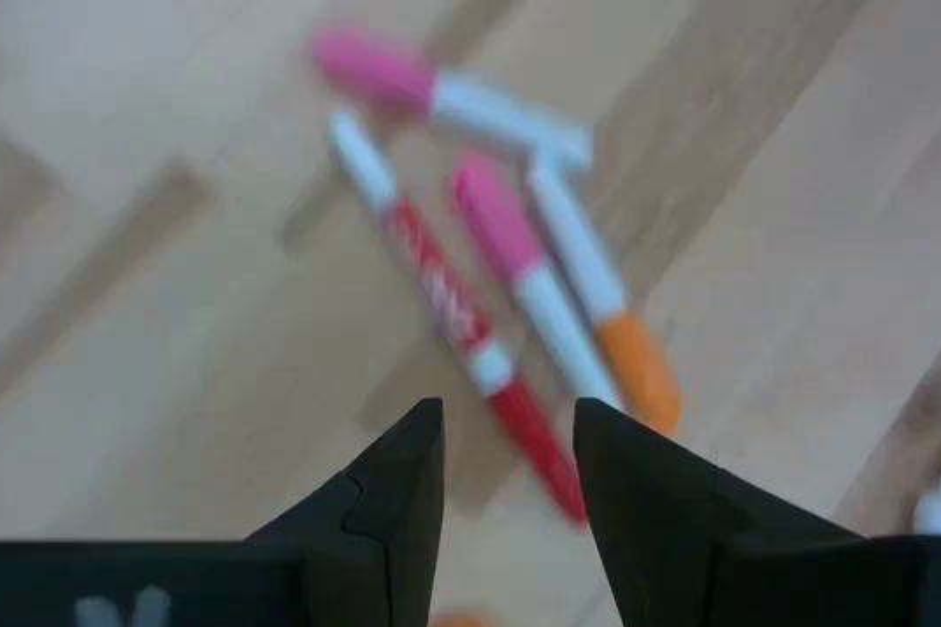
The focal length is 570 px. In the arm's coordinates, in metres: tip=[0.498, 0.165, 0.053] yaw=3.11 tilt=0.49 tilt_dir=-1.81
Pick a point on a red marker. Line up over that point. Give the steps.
Red marker: at (453, 325)
Spot straight below the gripper: (467, 406)
Gap right in the picture ≈ -0.004 m
Gap up in the picture ≈ 0.024 m
Picture right, in the arm's axes = (cos(yaw), sin(yaw)) = (cos(3.11), sin(3.11)) = (-1.000, 0.032)
Picture up, in the arm's axes = (-sin(yaw), cos(yaw)) = (-0.032, -1.000)
Move = gap right × picture right + gap up × picture up = -0.004 × (-1.000, 0.032) + 0.024 × (-0.032, -1.000) = (0.003, -0.024) m
Goal = tip + move = (0.498, 0.165) + (0.003, -0.024) = (0.501, 0.141) m
Length of the move = √(0.003² + (-0.024)²) = 0.024 m
Lined up already (within 0.02 m)? 0.024 ≥ 0.02, so no
